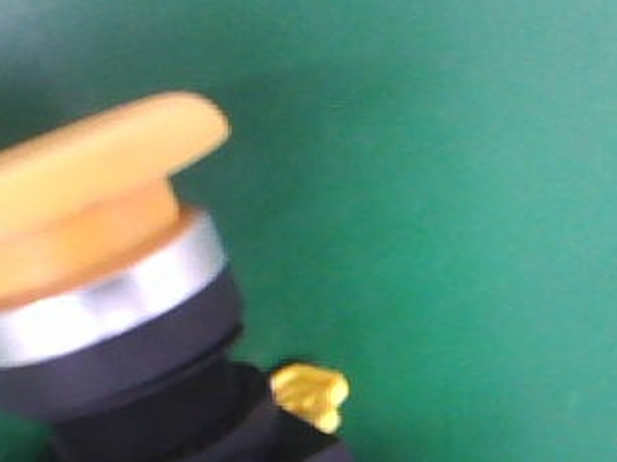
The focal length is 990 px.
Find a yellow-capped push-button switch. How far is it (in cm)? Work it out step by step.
Pixel: (57, 212)
Edges: (24, 144), (81, 285)
Size in pixels = sqrt((81 - 24)^2 + (285 - 144)^2) = 152 px
Physical size: about 1.4 cm
Depth = focal length * physical size / size in pixels = 990 * 1.4 / 152 = 9.1 cm
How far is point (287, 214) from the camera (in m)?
0.118
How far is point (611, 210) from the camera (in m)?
0.132
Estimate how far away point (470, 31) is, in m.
0.120
